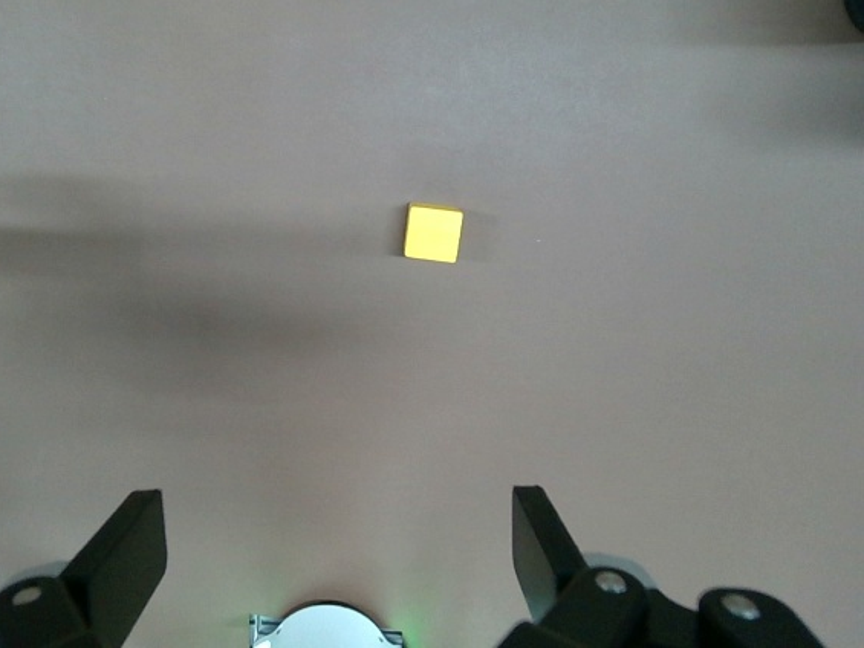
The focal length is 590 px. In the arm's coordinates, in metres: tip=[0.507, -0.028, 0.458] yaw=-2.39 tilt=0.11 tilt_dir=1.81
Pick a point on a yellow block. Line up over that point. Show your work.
Yellow block: at (433, 226)
Spot straight below the gripper: (386, 248)
Error right in the picture ≈ 0.046 m
Error up in the picture ≈ 0.027 m
Picture right, in the arm's axes = (cos(yaw), sin(yaw)) = (cos(-2.39), sin(-2.39)) = (-0.731, -0.683)
Picture up, in the arm's axes = (-sin(yaw), cos(yaw)) = (0.683, -0.731)
Move = error right × picture right + error up × picture up = 0.046 × (-0.731, -0.683) + 0.027 × (0.683, -0.731) = (-0.015, -0.051) m
Goal = tip + move = (0.507, -0.028) + (-0.015, -0.051) = (0.492, -0.079) m
Length of the move = √((-0.015)² + (-0.051)²) = 0.053 m
Already lined up (within 0.02 m)? 0.053 ≥ 0.02, so no
